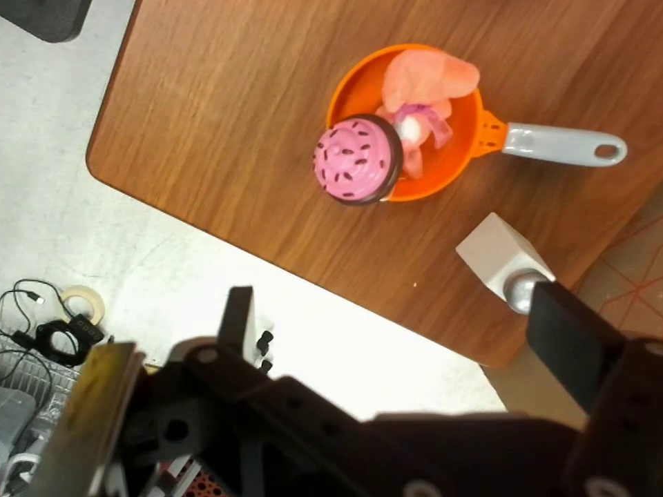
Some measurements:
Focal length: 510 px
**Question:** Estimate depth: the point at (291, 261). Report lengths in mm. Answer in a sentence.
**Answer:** It's 360 mm away.

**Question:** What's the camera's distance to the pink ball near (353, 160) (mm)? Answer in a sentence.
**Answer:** That's 256 mm.

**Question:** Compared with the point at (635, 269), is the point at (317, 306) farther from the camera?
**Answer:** Yep.

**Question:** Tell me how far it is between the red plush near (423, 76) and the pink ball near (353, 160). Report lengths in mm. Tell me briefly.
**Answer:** Around 58 mm.

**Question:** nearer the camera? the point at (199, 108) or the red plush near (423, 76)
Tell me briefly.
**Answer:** Looks like the red plush near (423, 76).

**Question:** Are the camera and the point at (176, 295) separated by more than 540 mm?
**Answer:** Yep.

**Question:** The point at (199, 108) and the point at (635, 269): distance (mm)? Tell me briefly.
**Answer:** Around 314 mm.

